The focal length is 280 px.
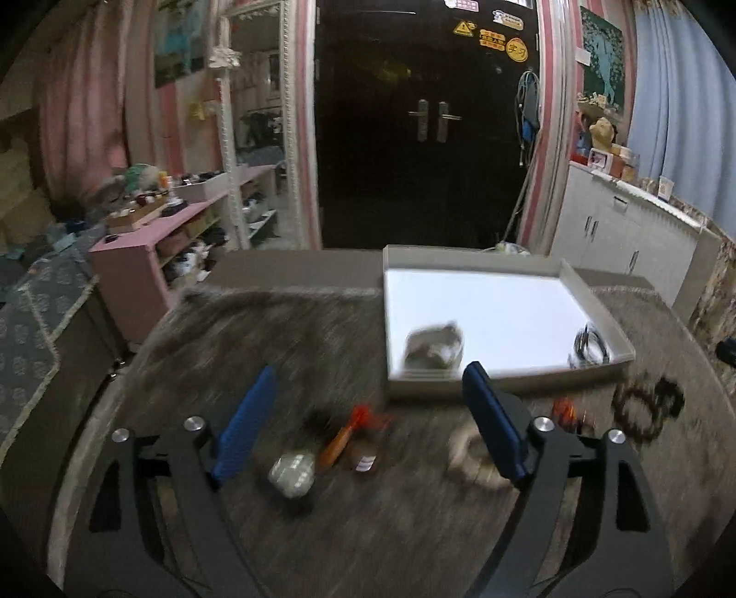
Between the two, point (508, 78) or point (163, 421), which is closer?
point (163, 421)

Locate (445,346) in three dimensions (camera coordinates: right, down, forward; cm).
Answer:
(7.4, 5.0, 26.0)

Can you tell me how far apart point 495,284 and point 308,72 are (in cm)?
157.6

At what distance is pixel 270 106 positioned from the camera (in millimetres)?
1288

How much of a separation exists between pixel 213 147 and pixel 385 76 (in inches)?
42.19

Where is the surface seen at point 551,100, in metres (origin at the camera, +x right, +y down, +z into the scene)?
(1.120, -1.181, 1.149)

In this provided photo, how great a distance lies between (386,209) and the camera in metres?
1.813

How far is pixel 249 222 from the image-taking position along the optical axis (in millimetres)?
1863

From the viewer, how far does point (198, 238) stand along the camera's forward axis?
4.335 feet

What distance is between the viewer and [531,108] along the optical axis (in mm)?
1296

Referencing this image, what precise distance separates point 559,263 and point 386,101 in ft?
4.850

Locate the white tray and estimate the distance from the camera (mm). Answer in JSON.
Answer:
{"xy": [597, 318], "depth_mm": 322}

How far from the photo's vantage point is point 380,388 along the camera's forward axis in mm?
262

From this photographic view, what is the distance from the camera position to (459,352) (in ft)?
0.853

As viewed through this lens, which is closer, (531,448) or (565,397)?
(531,448)

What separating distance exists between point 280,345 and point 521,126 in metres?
1.901

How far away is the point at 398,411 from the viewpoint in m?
0.240

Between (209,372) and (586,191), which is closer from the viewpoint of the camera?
(209,372)
